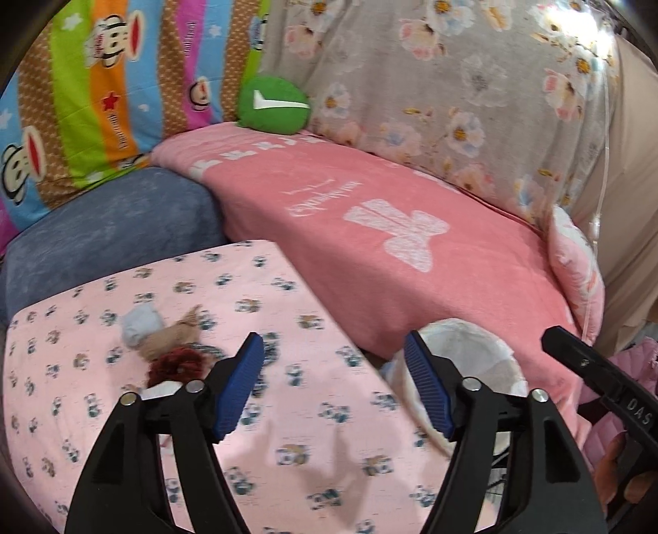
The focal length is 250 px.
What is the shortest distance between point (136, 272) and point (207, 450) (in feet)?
1.455

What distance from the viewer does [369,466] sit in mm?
226

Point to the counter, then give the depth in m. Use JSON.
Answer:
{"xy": [309, 431], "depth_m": 0.248}

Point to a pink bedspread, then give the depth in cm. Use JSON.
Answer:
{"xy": [370, 230], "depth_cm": 51.2}

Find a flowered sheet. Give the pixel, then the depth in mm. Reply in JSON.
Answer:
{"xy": [452, 82], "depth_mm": 653}

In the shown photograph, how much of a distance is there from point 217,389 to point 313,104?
48.72 inches

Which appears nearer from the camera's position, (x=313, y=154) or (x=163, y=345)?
(x=163, y=345)

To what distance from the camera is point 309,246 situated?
1.670ft

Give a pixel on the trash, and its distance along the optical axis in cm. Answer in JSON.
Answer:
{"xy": [165, 345], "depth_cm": 25.0}

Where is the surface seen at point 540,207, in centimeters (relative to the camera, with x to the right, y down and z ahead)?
(80.6, -24.3, 72.5)

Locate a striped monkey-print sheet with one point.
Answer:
(103,82)

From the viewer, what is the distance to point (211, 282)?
1.252 ft

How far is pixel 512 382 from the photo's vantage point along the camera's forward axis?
0.335m

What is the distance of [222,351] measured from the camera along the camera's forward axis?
30.1cm

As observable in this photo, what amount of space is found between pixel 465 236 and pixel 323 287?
15.69 inches

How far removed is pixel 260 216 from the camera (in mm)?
553

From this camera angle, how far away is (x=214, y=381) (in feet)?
0.254

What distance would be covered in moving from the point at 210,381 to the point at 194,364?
21.3 cm

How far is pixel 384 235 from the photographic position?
51.3 cm

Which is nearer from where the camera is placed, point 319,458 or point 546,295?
point 319,458

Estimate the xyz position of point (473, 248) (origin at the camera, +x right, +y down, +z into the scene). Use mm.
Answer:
(349, -52, 572)

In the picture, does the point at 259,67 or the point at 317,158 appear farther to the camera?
the point at 259,67
